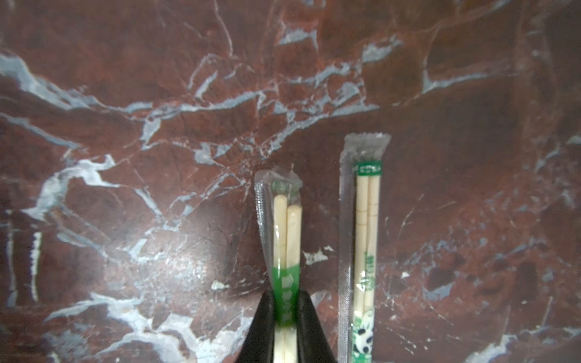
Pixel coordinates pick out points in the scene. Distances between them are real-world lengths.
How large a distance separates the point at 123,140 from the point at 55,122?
25 millimetres

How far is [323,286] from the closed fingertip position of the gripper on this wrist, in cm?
2.3

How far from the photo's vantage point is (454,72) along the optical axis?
9.4 cm

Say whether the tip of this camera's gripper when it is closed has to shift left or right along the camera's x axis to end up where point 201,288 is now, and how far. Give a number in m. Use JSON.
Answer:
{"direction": "left", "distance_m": 0.042}

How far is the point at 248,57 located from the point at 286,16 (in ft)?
0.071

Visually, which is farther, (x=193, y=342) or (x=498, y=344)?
(x=498, y=344)

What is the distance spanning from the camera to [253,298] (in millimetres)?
104

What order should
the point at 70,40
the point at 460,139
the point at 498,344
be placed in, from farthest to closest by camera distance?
1. the point at 498,344
2. the point at 460,139
3. the point at 70,40

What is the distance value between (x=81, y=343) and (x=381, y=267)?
155 mm

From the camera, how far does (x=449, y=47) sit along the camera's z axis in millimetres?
92

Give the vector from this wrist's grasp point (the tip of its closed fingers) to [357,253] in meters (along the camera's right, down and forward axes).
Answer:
(0.035, -0.018, 0.007)

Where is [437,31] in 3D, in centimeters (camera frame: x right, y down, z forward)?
(6.7, -6.2, 9.0)

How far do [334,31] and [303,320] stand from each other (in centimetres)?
10.7

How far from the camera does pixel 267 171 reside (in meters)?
0.093

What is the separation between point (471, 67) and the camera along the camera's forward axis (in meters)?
0.095

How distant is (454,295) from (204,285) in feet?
0.463

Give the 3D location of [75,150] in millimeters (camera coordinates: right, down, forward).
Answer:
(-86, -12, 83)

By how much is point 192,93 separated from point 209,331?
0.108m

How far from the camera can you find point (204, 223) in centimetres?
9.4

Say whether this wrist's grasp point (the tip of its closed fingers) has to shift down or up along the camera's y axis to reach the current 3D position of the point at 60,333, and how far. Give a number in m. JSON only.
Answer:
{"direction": "down", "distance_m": 0.017}

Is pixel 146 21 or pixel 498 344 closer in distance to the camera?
pixel 146 21

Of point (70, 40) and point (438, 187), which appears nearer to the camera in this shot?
point (70, 40)

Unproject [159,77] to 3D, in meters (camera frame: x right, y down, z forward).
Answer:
(-0.050, -0.039, 0.082)

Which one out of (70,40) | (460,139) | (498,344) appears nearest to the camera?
(70,40)

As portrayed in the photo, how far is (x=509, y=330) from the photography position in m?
0.129

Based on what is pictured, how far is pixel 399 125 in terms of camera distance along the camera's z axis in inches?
3.78

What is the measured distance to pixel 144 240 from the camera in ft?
0.305
